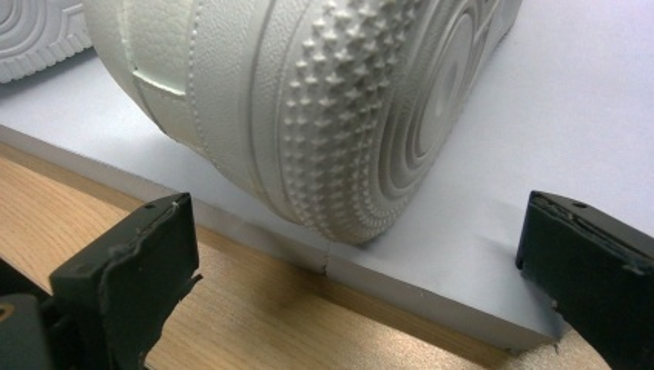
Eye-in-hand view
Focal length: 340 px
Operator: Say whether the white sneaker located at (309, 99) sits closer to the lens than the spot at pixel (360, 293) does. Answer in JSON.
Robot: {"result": true}
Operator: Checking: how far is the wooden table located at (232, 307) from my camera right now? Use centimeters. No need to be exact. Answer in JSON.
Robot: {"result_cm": 11}
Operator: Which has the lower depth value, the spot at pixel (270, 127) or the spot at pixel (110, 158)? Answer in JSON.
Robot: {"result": "spot at pixel (270, 127)"}
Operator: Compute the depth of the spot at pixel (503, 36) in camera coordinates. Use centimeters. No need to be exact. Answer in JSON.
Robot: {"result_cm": 18}
